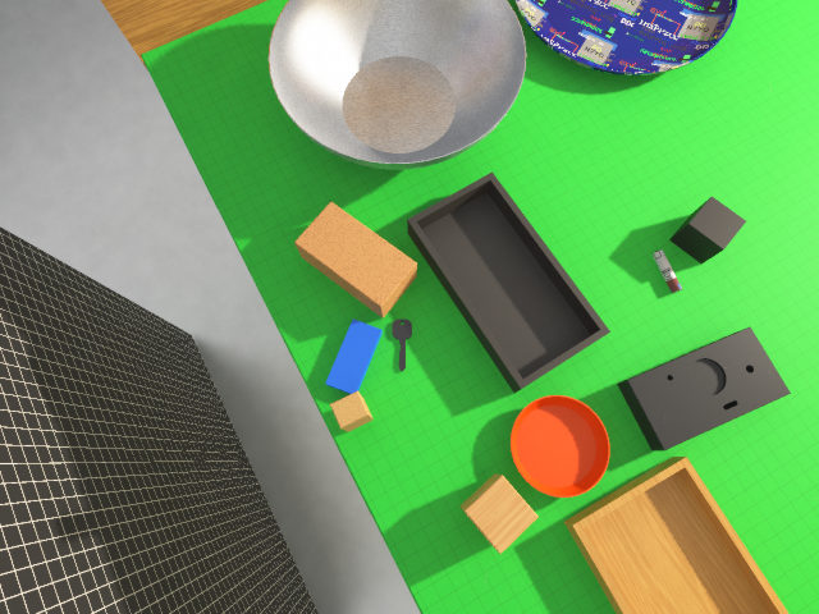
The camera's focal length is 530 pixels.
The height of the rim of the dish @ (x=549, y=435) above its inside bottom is 1.4 centimeters.
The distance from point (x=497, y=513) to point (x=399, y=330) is 18.6 centimeters.
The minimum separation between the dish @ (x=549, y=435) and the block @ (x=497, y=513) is 1.5 centimeters.
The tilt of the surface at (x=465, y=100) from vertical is 49°.
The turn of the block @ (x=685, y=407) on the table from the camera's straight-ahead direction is 67°.
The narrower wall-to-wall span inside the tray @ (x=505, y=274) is 8.7 centimeters.
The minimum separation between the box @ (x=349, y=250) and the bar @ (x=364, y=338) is 1.3 centimeters.
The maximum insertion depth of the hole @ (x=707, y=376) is 0.4 centimeters.
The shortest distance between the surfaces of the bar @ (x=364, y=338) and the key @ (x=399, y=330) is 0.9 centimeters.
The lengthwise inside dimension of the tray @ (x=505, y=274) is 18.0 centimeters.
